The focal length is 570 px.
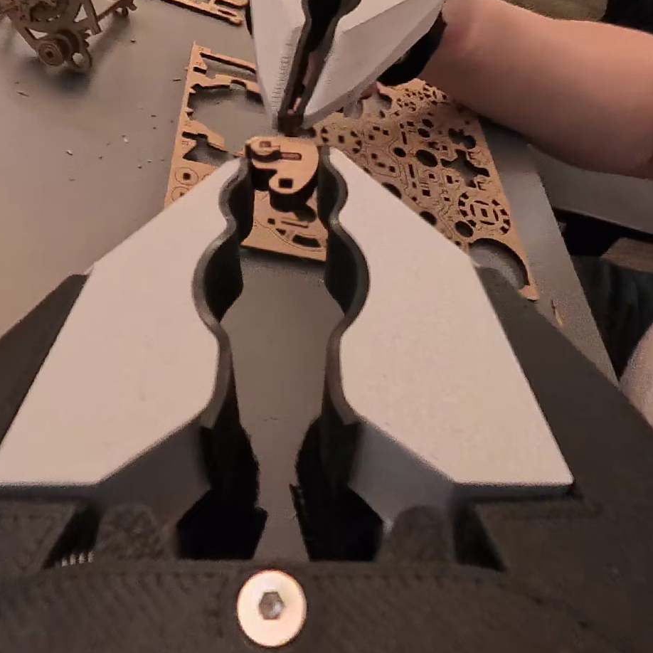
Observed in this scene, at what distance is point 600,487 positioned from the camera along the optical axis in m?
0.071

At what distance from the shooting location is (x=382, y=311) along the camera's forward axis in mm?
89

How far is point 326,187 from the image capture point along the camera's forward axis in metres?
0.122

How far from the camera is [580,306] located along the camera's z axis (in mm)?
298

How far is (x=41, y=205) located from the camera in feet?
0.708

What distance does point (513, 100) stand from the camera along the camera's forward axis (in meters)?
0.334

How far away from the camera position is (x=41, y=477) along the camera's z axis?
0.068 meters

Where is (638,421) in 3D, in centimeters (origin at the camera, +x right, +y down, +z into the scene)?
(3.8, 1.0, 7.7)

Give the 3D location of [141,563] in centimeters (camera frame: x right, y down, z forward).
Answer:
(-1.8, 2.2, 6.1)

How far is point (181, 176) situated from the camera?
9.44 inches

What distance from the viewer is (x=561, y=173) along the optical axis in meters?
0.539

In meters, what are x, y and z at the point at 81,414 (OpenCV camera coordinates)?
(-0.031, 0.010, 0.074)
